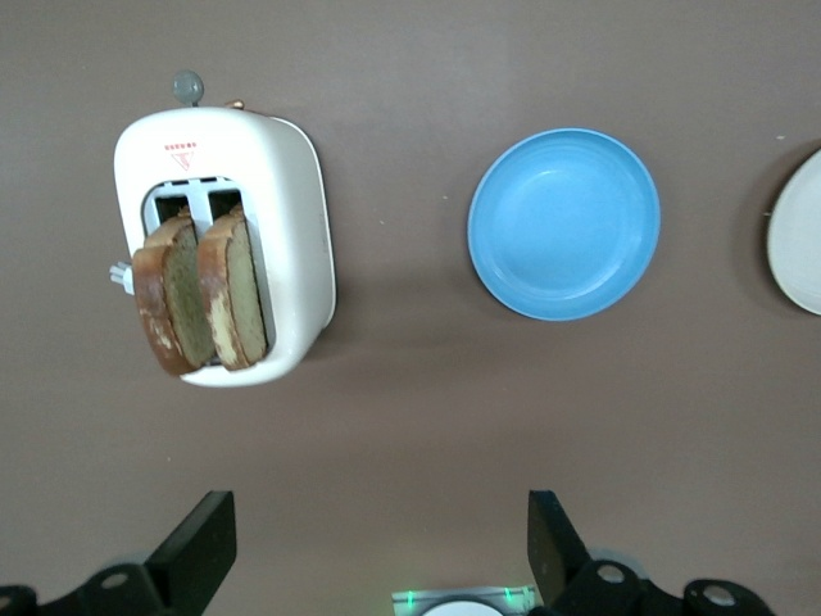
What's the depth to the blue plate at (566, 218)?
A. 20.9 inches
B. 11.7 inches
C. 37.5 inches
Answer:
A.
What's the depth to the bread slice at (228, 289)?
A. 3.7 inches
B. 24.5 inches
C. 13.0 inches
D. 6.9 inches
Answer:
C.
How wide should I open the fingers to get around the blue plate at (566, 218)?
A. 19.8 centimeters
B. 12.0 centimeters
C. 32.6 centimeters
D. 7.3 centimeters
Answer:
A.
